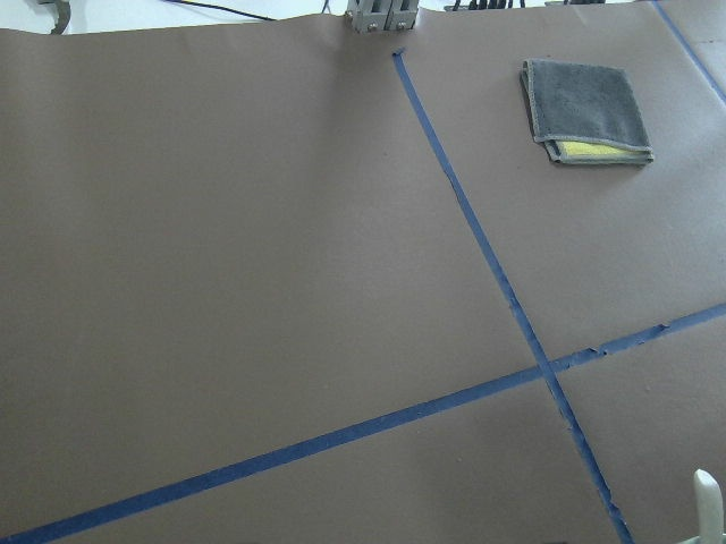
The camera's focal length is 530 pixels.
- point x=65, y=37 depth (from camera): 46.1 cm.
- point x=258, y=511 depth: 33.1 cm.
- closest to lens, point x=288, y=406 or point x=546, y=151: Point x=288, y=406.
- depth of point x=695, y=196: 53.9 cm.
- point x=216, y=249 camera distance: 40.2 cm.
- camera-to-point x=528, y=139 distance: 52.3 cm.
- point x=288, y=406 distance from point x=258, y=511: 6.8 cm.
